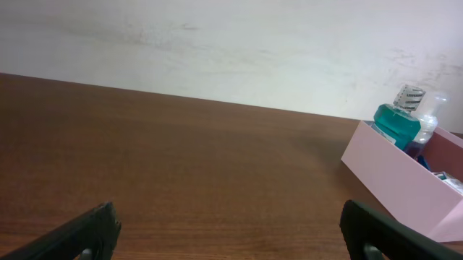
<question>Please estimate the fingertips' distance from the teal mouthwash bottle located at (398, 126).
[A] 39.2 cm
[B] 63.4 cm</question>
<answer>[A] 39.2 cm</answer>
